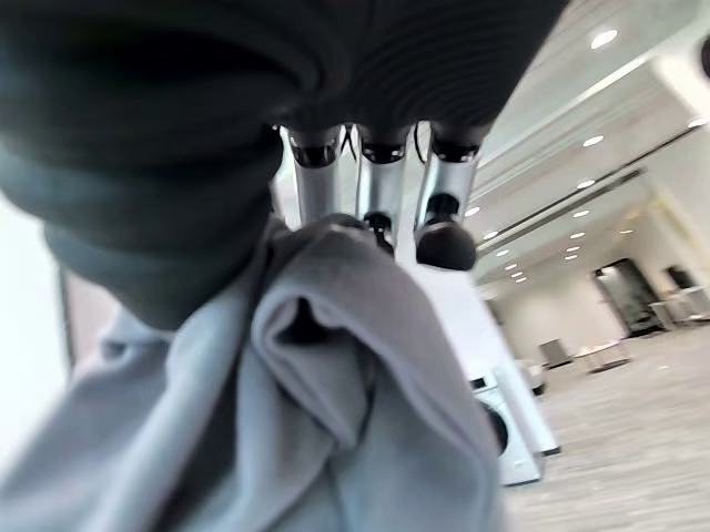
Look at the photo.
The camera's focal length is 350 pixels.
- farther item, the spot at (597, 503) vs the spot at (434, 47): the spot at (597, 503)
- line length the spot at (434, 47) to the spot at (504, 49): 15 mm
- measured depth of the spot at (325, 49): 57 mm
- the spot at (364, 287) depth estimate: 74 mm
